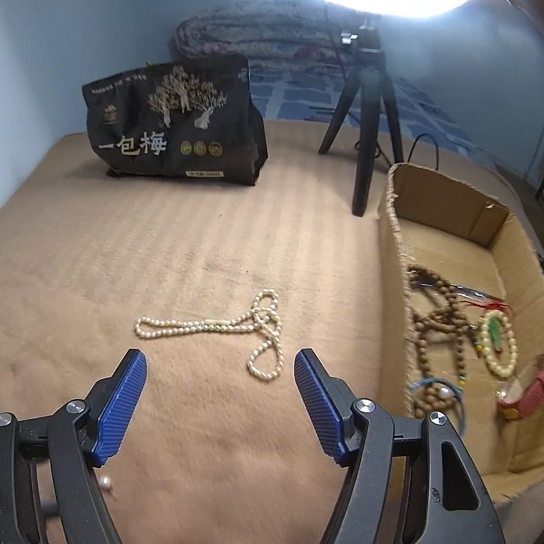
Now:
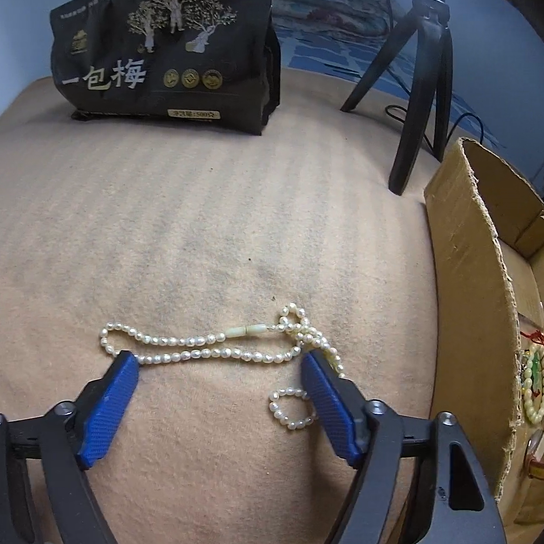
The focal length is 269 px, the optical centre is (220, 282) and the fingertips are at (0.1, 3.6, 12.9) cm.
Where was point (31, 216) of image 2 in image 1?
[93, 252]
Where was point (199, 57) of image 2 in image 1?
[205, 132]
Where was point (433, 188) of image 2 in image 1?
[380, 207]
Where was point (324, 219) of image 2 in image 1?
[297, 241]
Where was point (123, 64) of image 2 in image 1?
[148, 135]
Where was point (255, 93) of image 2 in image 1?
[246, 156]
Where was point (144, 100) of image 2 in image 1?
[167, 164]
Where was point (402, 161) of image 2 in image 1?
[358, 191]
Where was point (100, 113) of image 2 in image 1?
[132, 172]
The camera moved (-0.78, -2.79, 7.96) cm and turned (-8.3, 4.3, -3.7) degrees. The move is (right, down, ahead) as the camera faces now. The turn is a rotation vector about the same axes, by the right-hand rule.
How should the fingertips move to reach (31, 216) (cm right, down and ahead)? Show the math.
In image 1: (93, 252)
Lens distortion: too large to triangulate
Estimated depth ≈ 16.3 cm
Right of the camera ≈ -14.4 cm
Down from the camera ≈ -5.0 cm
Offset = (right, down, depth) - fingertips = (-14.4, -5.0, 16.3) - (0.1, 3.6, 12.9) = (-14.5, -8.6, 3.4) cm
Would closing now pinch that exact spot? no
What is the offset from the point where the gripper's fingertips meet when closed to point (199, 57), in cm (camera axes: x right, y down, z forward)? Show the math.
In image 1: (205, 132)
Lens distortion: too large to triangulate
Estimated depth ≈ 14.9 cm
Right of the camera ≈ -1.5 cm
Down from the camera ≈ -16.9 cm
Offset = (right, down, depth) - fingertips = (-1.5, -16.9, 14.9) - (0.1, 3.6, 12.9) = (-1.6, -20.5, 2.0) cm
Would closing now pinch that exact spot? no
